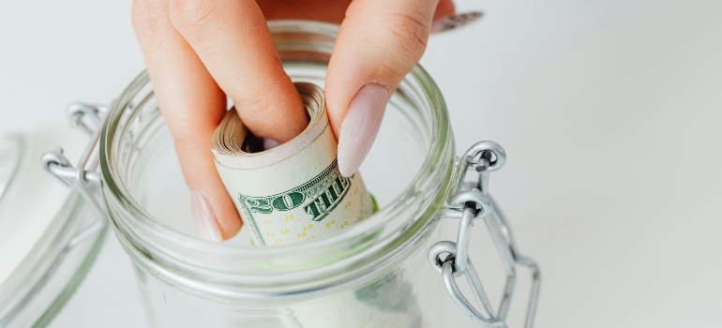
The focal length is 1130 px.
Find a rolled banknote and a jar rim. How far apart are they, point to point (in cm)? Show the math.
Rolled banknote: at (290, 178), depth ≈ 27.4 cm
Jar rim: at (234, 251), depth ≈ 26.2 cm
Gap across the image ≈ 2.1 cm
Depth gap = 27.4 - 26.2 = 1.2 cm
Total distance = √(gap across the image² + depth gap²) = √(2.1² + 1.2²) = 2.4 cm
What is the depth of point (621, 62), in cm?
40.9
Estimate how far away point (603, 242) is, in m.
0.361
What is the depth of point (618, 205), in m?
0.368
